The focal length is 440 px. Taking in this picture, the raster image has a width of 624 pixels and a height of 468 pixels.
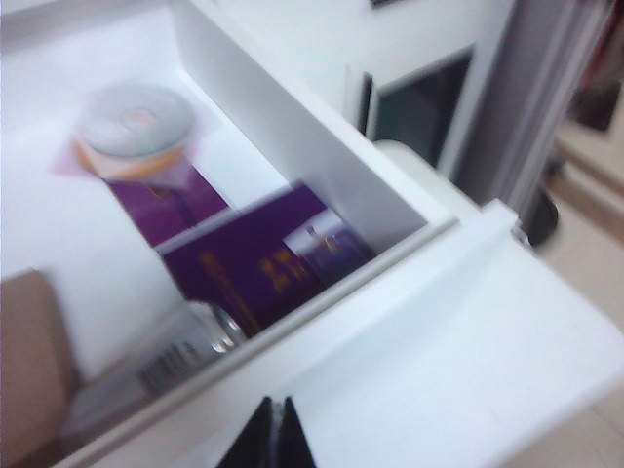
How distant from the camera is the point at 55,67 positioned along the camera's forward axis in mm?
426

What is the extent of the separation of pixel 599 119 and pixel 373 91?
1.662 meters

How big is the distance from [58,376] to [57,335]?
39 millimetres

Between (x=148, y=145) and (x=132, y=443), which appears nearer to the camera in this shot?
(x=132, y=443)

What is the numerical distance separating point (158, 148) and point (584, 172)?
1.757 m

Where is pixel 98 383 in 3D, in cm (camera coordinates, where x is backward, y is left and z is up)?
(-26.6, 13.2, -8.9)

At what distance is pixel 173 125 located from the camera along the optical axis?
0.489 meters

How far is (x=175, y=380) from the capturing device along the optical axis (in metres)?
0.256

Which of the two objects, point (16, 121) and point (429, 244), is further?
point (16, 121)

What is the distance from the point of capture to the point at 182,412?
20.5 cm

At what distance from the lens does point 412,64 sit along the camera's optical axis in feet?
2.515

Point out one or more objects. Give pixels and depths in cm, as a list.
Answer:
- can [189, 346]: 26.4 cm

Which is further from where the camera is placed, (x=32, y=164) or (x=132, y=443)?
(x=32, y=164)

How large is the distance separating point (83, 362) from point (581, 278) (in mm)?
1495

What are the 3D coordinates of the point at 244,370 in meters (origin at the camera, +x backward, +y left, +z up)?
(-0.216, 0.037, -0.066)

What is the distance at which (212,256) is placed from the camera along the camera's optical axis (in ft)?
1.220

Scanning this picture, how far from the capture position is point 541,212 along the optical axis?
59.40 inches

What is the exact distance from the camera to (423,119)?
3.007 ft
